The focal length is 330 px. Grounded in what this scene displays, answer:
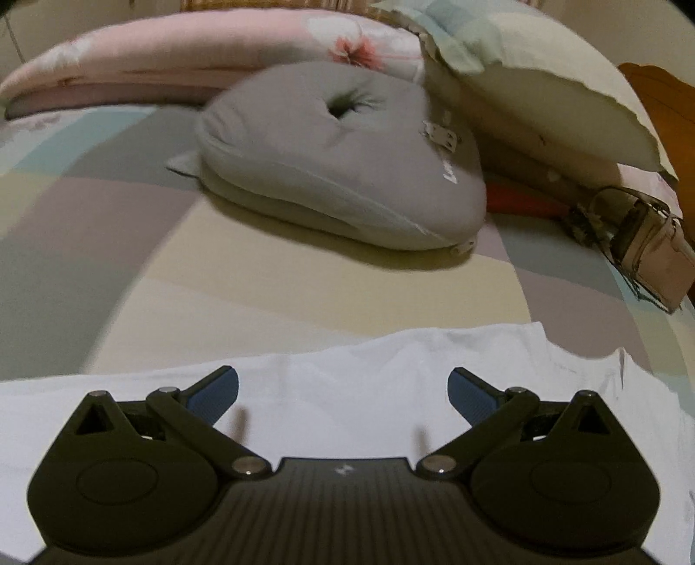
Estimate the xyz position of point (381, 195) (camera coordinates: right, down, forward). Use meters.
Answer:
(0.029, -0.077, 0.248)

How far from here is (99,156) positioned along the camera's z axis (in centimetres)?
31.7

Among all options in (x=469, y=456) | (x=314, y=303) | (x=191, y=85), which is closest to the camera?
(x=469, y=456)

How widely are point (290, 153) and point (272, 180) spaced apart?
26mm

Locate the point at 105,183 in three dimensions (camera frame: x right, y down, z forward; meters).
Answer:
(-0.273, -0.125, 0.282)

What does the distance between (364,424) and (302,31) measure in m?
0.494

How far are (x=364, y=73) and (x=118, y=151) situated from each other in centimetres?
34.7

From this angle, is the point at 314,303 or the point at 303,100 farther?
the point at 303,100

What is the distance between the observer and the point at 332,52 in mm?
366

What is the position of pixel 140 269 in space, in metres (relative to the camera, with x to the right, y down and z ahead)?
(-0.162, -0.019, 0.220)

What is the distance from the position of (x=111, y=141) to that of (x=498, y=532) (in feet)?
1.799

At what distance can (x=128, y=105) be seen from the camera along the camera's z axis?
44.3 centimetres

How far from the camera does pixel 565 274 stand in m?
0.342

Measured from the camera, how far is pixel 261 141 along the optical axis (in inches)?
9.62

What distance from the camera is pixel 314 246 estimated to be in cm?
27.8

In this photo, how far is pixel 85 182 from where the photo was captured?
0.278 m

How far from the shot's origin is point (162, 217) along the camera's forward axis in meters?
0.262

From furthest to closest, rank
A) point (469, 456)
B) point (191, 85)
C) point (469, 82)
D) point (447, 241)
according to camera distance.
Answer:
point (191, 85)
point (469, 82)
point (447, 241)
point (469, 456)

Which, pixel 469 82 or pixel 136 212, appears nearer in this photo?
pixel 136 212

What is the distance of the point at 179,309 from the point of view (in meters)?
0.207

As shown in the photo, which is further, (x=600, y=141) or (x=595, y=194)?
(x=595, y=194)

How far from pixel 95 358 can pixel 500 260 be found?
379 millimetres

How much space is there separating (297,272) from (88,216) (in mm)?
230
